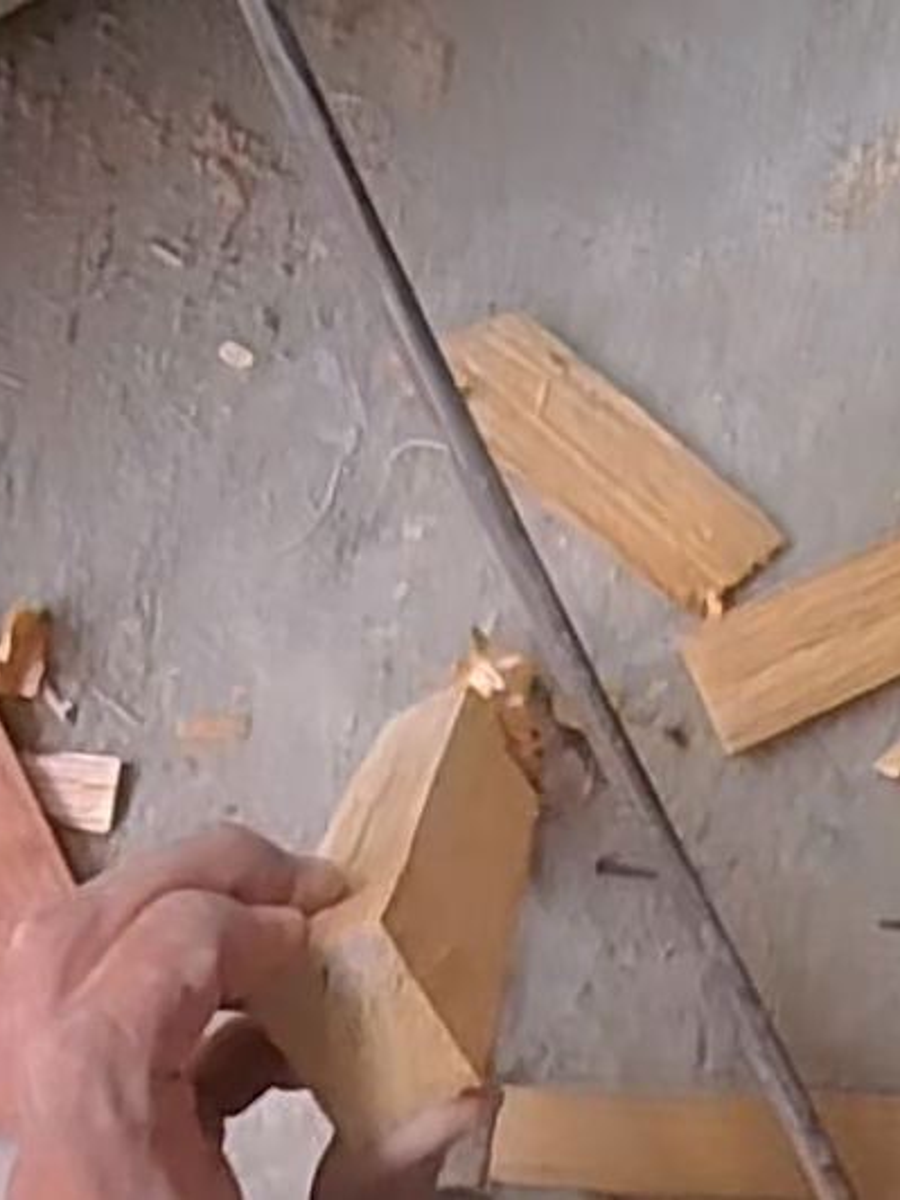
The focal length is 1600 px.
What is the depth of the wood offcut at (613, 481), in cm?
43.0
